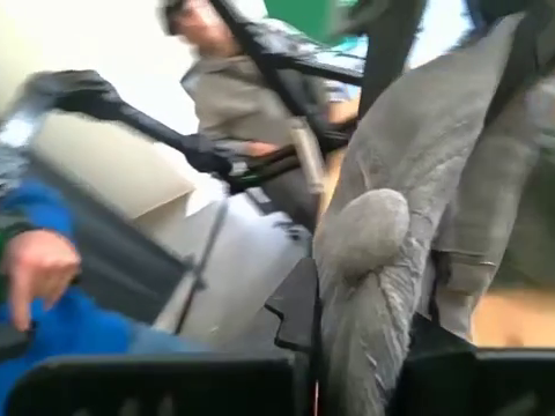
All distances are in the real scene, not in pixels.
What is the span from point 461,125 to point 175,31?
157.9 cm

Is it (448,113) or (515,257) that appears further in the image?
(515,257)

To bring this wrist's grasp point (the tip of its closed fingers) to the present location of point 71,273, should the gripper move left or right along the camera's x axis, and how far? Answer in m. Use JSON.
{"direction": "left", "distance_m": 0.298}

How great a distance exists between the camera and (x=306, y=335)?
63 millimetres

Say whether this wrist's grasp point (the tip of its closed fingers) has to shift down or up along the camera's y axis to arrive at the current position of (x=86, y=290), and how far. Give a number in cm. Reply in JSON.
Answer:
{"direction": "down", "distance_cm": 43.8}

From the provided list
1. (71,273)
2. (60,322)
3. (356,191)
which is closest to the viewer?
(356,191)

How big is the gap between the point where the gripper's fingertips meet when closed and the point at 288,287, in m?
0.029

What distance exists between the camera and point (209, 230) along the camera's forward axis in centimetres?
281.0

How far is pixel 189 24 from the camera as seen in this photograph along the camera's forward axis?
1.422 metres

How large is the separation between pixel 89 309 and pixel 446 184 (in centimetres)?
77.2

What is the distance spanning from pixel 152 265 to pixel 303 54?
2036 millimetres

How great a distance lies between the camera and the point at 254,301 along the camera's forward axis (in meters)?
1.984

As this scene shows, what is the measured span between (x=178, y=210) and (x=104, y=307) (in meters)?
1.392

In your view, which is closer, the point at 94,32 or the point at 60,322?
the point at 60,322

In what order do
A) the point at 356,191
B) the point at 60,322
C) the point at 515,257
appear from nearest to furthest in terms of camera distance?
the point at 356,191
the point at 515,257
the point at 60,322

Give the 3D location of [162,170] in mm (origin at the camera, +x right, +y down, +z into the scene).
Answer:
(-986, -323, 3237)

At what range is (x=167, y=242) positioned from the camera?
3.150 m

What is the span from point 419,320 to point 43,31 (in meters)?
2.519

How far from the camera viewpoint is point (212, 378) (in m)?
0.034

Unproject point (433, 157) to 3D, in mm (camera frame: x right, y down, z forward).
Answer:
(38, -12, 91)

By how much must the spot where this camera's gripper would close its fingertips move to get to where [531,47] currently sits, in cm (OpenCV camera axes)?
(6.8, -7.0, 0.8)

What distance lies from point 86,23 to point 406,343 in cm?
250.0

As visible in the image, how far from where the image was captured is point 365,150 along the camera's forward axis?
10.3 centimetres

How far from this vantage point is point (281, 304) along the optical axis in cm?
7.4

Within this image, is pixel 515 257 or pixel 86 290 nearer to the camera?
pixel 515 257

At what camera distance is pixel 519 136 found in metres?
0.126

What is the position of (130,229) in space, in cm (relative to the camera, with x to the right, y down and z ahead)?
(-89.6, 13.1, 229.6)
